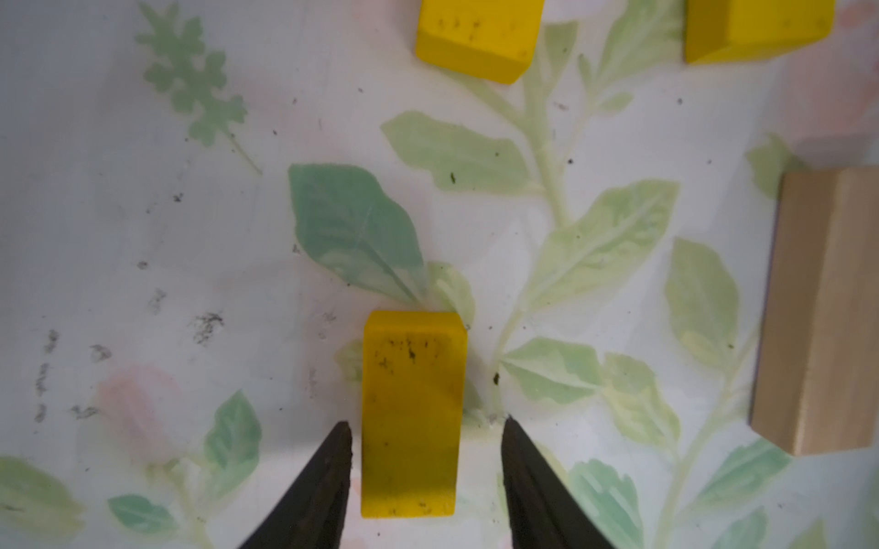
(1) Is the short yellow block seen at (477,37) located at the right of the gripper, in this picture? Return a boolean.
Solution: true
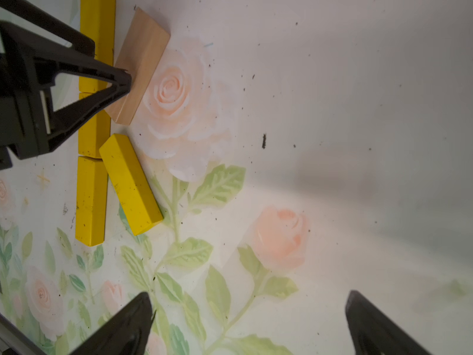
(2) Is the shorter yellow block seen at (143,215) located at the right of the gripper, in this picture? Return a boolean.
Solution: false
